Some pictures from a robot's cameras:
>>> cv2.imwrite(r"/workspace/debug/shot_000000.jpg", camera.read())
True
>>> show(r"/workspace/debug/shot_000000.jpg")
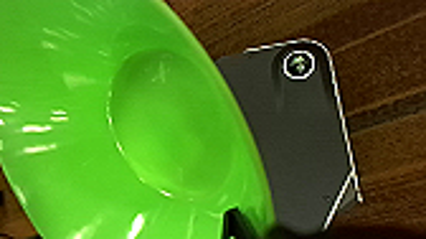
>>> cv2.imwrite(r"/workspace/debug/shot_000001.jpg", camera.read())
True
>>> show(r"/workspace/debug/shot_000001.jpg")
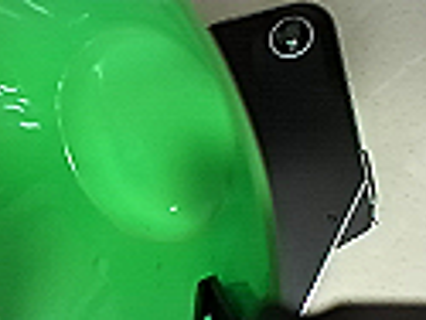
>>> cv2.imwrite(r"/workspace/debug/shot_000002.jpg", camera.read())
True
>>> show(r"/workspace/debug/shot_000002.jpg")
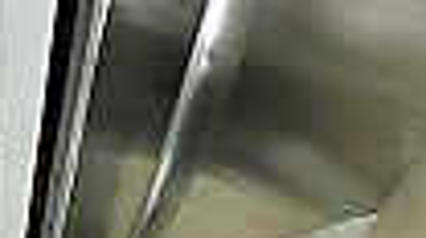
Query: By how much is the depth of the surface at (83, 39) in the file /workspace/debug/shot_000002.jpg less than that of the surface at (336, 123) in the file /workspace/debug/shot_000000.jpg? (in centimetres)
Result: 19
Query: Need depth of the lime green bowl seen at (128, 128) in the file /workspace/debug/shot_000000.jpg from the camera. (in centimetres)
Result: 18
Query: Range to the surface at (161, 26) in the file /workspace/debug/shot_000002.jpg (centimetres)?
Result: 23
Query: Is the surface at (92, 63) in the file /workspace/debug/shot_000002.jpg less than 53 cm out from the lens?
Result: yes
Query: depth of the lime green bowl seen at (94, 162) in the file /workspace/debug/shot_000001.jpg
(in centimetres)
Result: 19
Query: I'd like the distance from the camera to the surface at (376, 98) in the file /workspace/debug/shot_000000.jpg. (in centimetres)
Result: 61
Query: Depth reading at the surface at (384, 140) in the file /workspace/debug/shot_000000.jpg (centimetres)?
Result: 60
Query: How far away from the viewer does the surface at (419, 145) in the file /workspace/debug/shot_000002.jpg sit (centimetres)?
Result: 70
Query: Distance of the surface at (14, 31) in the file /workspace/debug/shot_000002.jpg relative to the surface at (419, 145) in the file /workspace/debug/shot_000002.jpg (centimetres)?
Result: 72
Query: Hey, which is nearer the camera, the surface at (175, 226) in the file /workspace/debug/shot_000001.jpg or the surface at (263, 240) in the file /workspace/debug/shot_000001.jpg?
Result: surface at (263, 240) in the file /workspace/debug/shot_000001.jpg
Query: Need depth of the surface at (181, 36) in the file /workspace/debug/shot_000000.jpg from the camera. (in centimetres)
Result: 11
